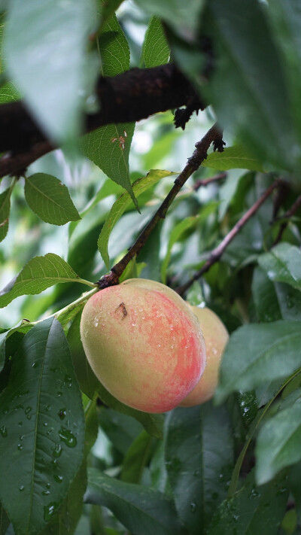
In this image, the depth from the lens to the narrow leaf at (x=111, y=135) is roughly 40.9cm.
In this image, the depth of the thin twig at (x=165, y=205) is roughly 43.1cm.
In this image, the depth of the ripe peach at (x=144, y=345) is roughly 40.0cm.
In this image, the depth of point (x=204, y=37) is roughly 29.1cm.
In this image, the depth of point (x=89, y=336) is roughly 40.8cm.
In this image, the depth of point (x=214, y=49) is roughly 28.8cm.
